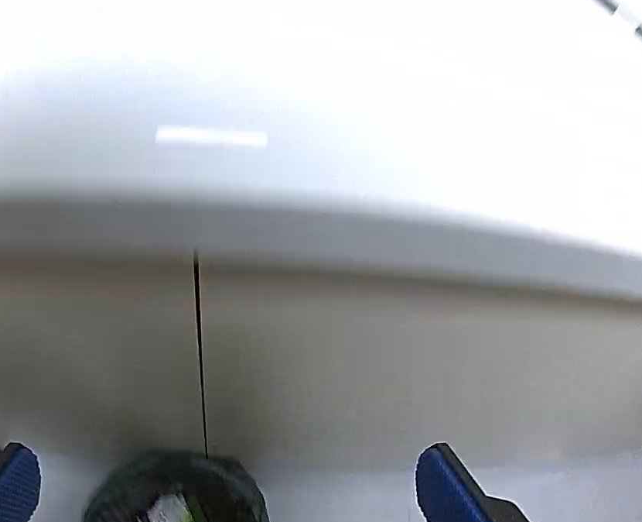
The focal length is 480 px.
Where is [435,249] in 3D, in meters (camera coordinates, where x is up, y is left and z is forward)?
(0.005, -0.047, 0.192)

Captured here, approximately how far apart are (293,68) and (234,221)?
0.090 meters

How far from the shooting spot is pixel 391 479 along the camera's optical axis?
0.923m

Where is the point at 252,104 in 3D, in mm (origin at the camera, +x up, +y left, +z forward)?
(67, 27, 194)

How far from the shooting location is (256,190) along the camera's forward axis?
0.550 ft

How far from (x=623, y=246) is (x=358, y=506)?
2.785ft

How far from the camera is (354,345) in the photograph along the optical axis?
0.311 meters

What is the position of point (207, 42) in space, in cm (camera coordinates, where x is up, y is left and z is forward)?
(11.0, 5.1, 21.6)

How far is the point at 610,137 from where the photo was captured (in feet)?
0.838

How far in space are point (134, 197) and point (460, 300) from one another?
180mm

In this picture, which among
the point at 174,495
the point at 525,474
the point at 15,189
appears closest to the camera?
the point at 15,189

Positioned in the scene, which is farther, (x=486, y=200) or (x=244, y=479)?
(x=244, y=479)

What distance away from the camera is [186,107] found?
18.6cm

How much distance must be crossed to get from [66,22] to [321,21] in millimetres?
142

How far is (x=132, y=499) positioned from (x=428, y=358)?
0.620 meters

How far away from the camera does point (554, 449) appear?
2.583 feet

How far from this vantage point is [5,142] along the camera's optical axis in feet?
0.527

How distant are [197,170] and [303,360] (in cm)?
19.7

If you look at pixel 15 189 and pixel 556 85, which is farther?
pixel 556 85

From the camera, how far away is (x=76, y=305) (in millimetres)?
252

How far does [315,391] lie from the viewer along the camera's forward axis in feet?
1.307

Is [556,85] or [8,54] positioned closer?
[8,54]

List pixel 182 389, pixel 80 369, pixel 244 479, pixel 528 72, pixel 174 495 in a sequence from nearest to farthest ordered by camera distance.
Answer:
pixel 528 72, pixel 80 369, pixel 182 389, pixel 244 479, pixel 174 495
